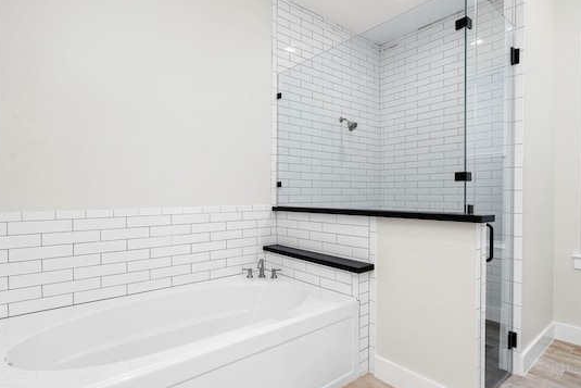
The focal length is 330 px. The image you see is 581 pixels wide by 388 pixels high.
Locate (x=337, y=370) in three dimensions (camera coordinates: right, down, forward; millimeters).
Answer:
(274, 1027, 1914)

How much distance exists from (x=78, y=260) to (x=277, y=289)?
1283 mm

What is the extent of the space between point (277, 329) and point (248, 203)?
130 cm

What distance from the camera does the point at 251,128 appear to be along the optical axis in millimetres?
2763

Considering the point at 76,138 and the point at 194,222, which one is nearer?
the point at 76,138

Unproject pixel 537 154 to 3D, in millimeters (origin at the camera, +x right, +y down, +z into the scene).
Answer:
(1721, -273, 2261)

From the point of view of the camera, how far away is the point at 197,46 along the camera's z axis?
2.45 metres

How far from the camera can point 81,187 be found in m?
1.99

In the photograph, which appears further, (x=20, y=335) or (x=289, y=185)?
(x=289, y=185)

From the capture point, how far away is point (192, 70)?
2.42 meters

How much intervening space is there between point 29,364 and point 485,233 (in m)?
2.37

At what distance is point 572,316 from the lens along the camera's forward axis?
2484 mm

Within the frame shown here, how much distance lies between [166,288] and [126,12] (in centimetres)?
185

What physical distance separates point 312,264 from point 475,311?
3.46 ft

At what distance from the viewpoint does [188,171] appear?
2405mm

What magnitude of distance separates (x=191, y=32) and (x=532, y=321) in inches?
125

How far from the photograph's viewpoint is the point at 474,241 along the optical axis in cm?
160

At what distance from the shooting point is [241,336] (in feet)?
5.01

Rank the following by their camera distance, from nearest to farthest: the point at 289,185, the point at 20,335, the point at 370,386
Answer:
the point at 20,335, the point at 370,386, the point at 289,185

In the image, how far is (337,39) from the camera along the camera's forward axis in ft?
11.3

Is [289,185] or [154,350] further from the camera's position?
[289,185]

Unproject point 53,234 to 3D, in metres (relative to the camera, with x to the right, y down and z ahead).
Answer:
(-1.36, 0.23, 1.91)

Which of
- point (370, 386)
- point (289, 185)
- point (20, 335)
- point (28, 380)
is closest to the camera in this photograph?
point (28, 380)
